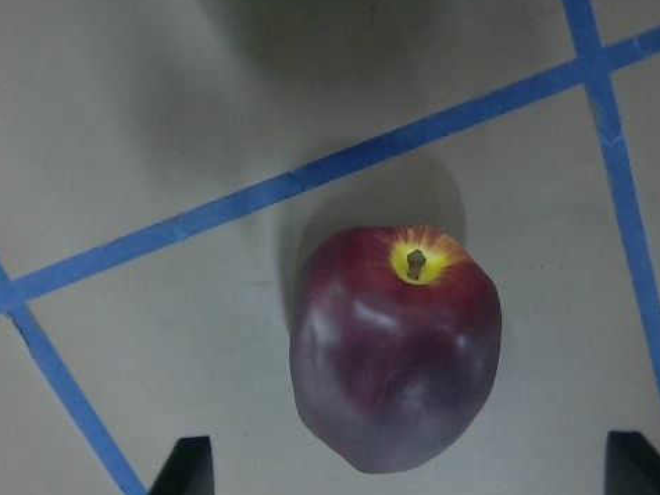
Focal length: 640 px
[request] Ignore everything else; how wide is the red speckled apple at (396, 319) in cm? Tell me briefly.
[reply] Roughly 7.1 centimetres.
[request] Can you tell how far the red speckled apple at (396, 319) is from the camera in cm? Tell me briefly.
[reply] About 20.7 centimetres.
